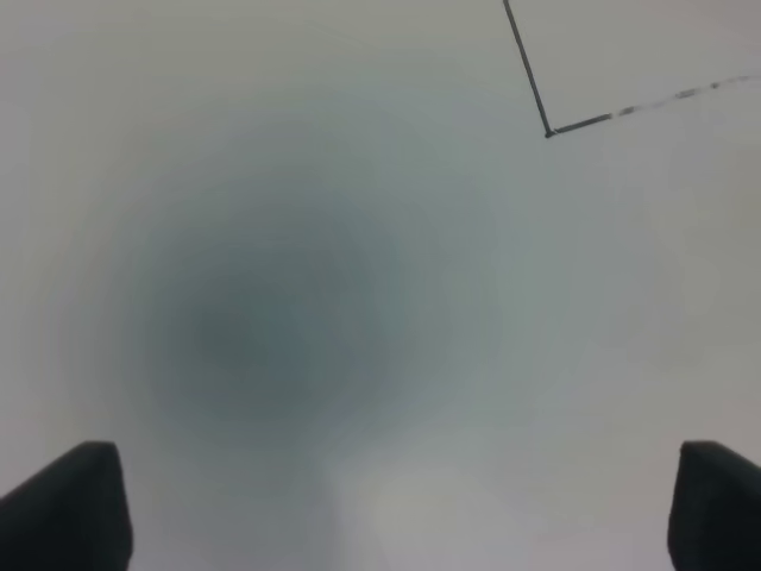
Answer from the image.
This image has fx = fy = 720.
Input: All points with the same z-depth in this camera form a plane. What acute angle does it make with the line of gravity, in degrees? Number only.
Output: 81
